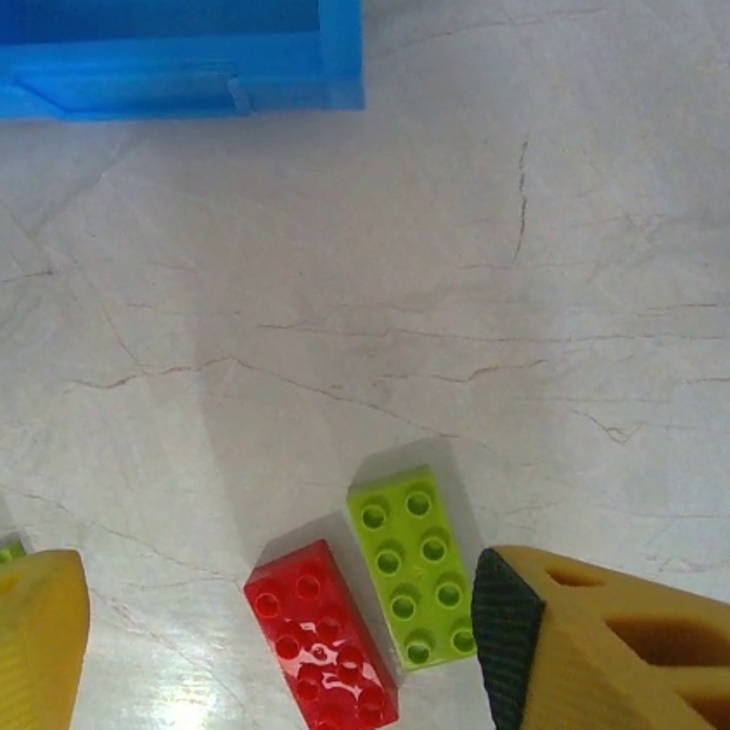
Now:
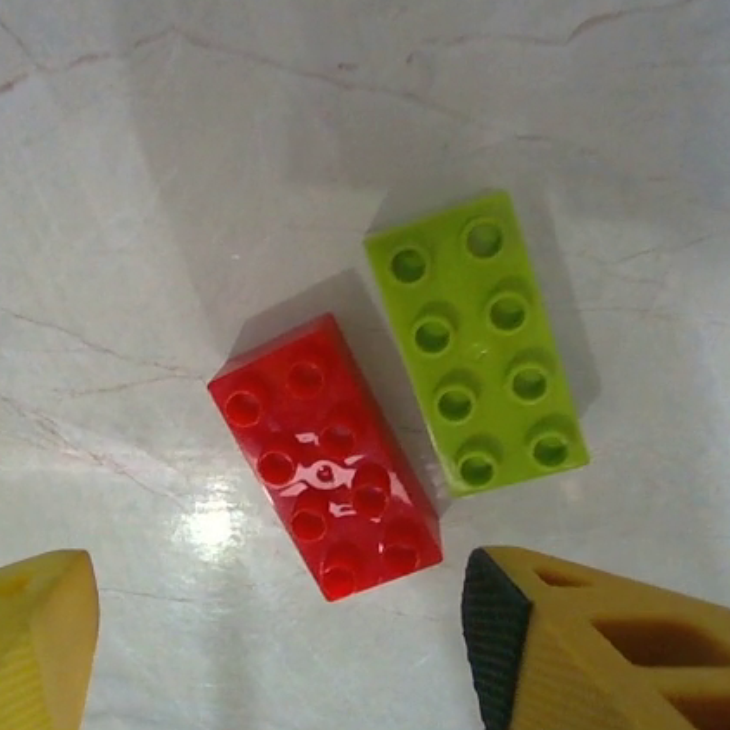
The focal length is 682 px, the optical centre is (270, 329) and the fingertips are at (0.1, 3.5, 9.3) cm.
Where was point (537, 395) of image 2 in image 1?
[454, 603]
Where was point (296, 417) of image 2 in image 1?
[301, 612]
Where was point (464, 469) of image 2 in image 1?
[410, 652]
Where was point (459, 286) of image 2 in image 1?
[404, 531]
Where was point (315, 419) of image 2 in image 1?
[314, 614]
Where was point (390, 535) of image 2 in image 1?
[362, 699]
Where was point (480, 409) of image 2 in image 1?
[419, 611]
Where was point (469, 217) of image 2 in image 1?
[409, 489]
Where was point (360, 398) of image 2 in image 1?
[343, 601]
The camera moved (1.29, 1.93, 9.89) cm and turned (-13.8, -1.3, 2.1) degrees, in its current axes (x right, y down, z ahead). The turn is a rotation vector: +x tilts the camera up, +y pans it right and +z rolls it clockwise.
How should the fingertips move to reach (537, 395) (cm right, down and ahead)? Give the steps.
Match in image 1: (454, 603)
Lens distortion: small
Corrected for the turn = (454, 603) rotated by (13.8, 1.3, -2.1) degrees = (465, 420)
Disparity in x = 465 - 537 = -72 px
Pixels from centre = 465 - 270 = 195 px
Depth = (focal length · move right - pixels from centre · move ahead) / disparity = (682 · 1.29 - 195 · 9.89) / (-72) = (879.78 - 1928.55) / (-72) = -1048.77 / (-72) = 14.6 cm
Right of the camera = (x - centre x) · depth / focal length = (537 - 270) · 14.6 / 682 = 5.7 cm
Down from the camera = (y - centre y) · depth / focal length = (395 - 329) · 14.6 / 682 = 1.4 cm
From the fingertips = (right, down, depth) - fingertips = (5.7, 1.4, 14.6) - (0.1, 3.5, 9.3) = (5.6, -2.1, 5.3) cm
Between the fingers? no
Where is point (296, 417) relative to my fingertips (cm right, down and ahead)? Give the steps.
Match in image 1: (301, 612)
Lens distortion: small
Corrected for the turn = (301, 612) rotated by (13.8, 1.3, -2.1) degrees = (321, 433)
Disparity in x = 321 - 296 = 25 px
Pixels from centre = 321 - 270 = 51 px
Depth = (focal length · move right - pixels from centre · move ahead) / disparity = (682 · 1.29 - 51 · 9.89) / 25 = (879.78 - 504.39) / 25 = 375.39 / 25 = 15.0 cm
Right of the camera = (x - centre x) · depth / focal length = (296 - 270) · 15.0 / 682 = 0.6 cm
Down from the camera = (y - centre y) · depth / focal length = (417 - 329) · 15.0 / 682 = 1.9 cm
From the fingertips = (right, down, depth) - fingertips = (0.6, 1.9, 15.0) - (0.1, 3.5, 9.3) = (0.5, -1.6, 5.7) cm
Between the fingers? no
